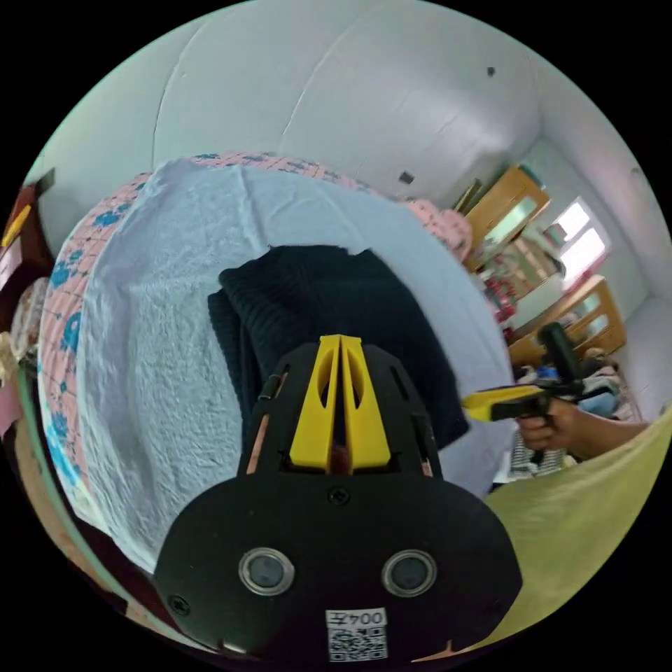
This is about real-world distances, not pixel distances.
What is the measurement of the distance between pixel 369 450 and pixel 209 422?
0.17 metres

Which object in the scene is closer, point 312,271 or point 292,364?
point 292,364

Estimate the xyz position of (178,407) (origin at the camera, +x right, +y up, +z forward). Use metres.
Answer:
(-0.157, -0.064, 0.151)

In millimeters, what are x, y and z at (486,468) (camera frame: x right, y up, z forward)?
(290, -246, 273)

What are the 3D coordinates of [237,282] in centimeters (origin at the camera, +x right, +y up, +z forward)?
(-12.1, 7.3, 21.5)

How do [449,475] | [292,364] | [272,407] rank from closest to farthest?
[272,407] → [292,364] → [449,475]

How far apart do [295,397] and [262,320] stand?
0.14 metres

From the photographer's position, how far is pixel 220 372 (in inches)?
7.39

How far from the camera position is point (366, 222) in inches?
21.01

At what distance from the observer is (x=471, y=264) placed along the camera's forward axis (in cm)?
225.3

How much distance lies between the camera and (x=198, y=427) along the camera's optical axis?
153mm

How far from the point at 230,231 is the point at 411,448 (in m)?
0.39

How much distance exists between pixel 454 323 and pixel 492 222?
9.032 ft

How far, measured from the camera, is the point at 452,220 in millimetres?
1517

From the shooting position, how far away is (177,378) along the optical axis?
16.3 cm

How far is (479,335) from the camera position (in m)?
0.50

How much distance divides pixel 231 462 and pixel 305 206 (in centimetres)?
54.3

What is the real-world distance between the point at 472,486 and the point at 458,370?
23.2 centimetres

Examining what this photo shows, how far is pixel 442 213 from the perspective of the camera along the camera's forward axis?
1.51 meters

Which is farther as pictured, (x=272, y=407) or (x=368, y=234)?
(x=368, y=234)

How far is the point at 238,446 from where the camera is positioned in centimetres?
16.2

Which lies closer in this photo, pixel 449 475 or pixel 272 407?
pixel 272 407

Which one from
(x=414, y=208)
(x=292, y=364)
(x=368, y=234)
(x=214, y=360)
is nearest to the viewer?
(x=292, y=364)
